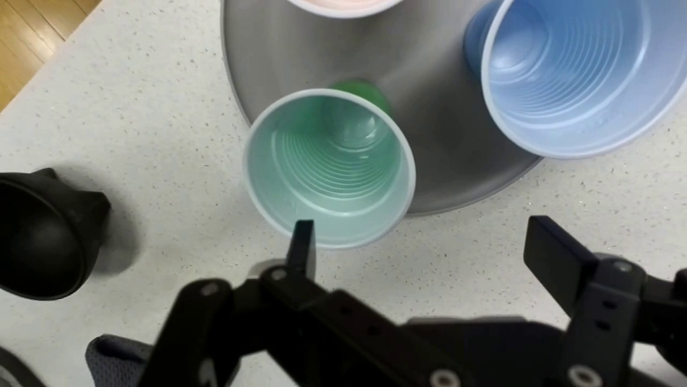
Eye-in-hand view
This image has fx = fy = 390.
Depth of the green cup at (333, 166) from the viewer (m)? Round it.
0.29

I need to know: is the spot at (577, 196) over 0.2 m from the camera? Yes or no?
Yes

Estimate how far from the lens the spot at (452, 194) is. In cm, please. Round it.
33

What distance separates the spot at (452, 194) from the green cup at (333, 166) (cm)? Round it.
11

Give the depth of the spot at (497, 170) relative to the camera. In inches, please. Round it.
12

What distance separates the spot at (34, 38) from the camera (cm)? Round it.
122

